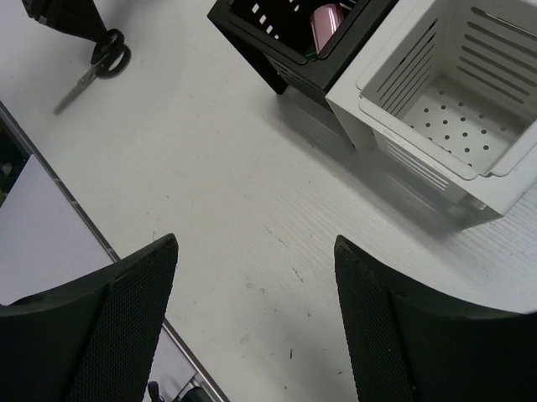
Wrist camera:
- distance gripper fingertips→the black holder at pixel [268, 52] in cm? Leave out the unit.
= 12.2
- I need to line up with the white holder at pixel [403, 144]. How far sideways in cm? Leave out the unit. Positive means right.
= 7.3
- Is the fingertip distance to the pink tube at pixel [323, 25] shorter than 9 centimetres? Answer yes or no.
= no
